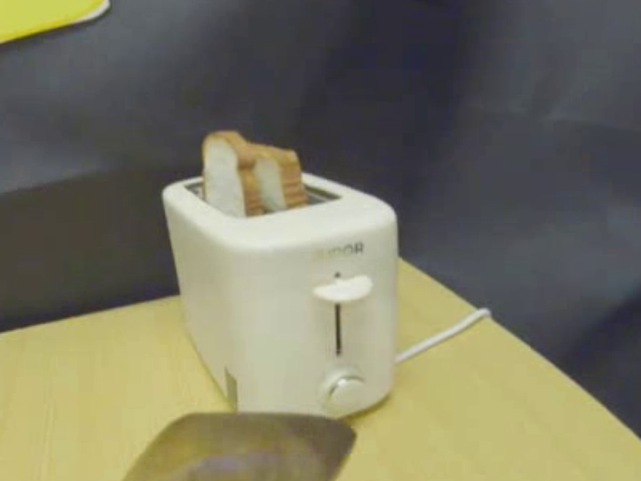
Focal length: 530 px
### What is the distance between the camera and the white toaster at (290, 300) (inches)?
12.5

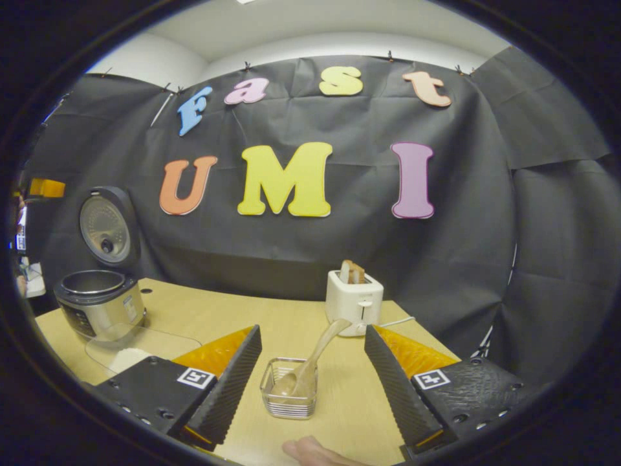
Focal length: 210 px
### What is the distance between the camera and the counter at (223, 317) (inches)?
22.9

